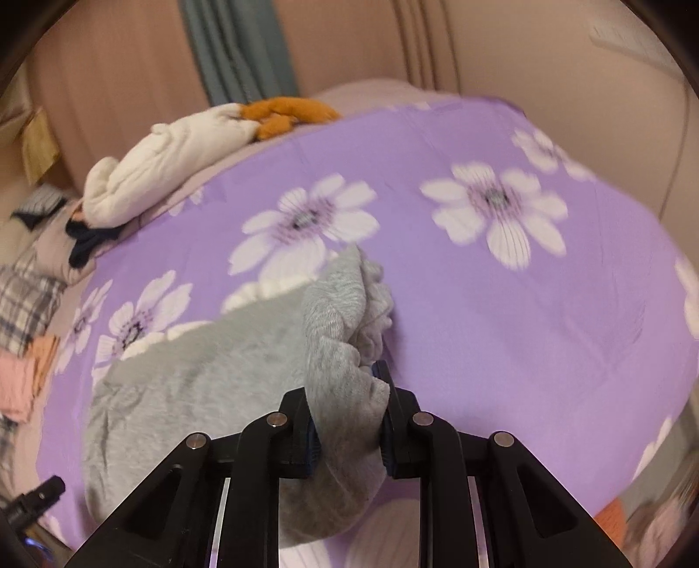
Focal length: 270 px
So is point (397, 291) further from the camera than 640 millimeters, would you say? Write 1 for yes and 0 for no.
0

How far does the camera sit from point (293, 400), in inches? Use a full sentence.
Point (293, 400) has a depth from the camera of 3.5 inches.

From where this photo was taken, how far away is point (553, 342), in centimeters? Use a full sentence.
Relative to the camera, point (553, 342) sits at a depth of 18.8 centimeters.

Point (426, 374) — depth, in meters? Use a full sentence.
In camera coordinates, point (426, 374) has a depth of 0.203 meters.

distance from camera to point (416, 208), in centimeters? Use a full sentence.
From where the picture was taken, point (416, 208) is about 35.5 centimeters away.

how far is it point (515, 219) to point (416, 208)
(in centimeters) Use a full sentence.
A straight line from point (515, 219) to point (416, 208) would be 14.1 centimeters long.

